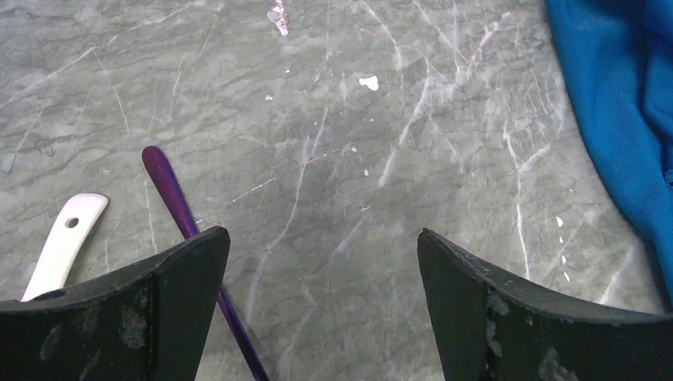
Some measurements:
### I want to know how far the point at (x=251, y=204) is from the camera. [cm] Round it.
about 18 cm

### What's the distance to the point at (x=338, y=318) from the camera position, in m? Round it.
about 0.16 m

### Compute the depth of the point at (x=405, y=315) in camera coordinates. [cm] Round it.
about 17 cm

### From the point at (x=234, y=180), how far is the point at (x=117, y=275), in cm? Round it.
about 10 cm

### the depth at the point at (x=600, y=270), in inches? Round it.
about 7 in

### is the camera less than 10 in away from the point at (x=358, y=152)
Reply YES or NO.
YES

